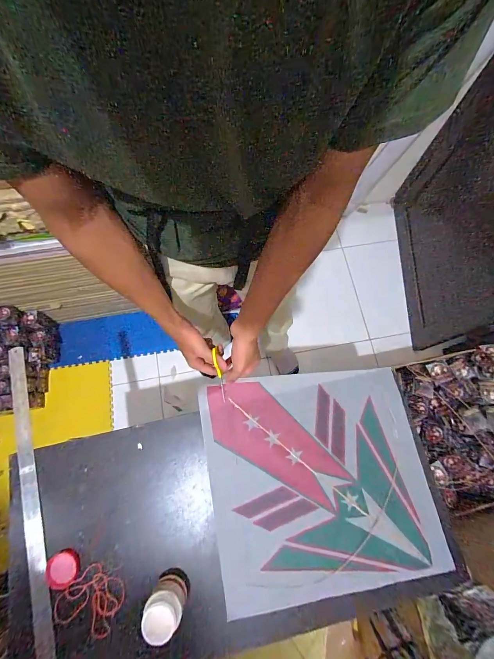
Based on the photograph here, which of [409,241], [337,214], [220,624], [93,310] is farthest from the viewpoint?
[409,241]

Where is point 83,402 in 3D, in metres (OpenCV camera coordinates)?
(-0.703, 0.313, 1.284)

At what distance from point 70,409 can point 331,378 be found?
3.763 feet

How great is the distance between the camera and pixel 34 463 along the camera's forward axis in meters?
0.573

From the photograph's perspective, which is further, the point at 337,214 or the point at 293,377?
the point at 293,377

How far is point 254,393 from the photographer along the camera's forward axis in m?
0.619

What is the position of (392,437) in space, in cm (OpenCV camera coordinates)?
(29.5, 22.0, 60.6)

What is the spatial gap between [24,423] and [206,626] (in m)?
0.496

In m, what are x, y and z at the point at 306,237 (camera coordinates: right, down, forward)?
(0.082, -0.127, 0.409)

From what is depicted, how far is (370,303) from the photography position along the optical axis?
1.510 meters

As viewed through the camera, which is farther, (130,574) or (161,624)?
(130,574)

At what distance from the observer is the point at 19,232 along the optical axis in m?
0.772

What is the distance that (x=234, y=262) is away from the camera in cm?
49.7

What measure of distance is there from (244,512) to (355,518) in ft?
0.692

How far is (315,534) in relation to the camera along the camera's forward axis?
562 millimetres

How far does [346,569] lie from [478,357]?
802mm

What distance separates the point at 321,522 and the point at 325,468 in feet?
0.317

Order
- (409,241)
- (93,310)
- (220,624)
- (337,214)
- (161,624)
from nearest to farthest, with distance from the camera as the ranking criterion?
1. (337,214)
2. (161,624)
3. (220,624)
4. (93,310)
5. (409,241)

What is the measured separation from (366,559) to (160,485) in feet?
1.324

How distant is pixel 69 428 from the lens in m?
1.235

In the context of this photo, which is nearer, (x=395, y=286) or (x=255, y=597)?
(x=255, y=597)

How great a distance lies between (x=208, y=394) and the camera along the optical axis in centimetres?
61.6

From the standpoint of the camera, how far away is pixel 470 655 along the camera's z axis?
0.477 m
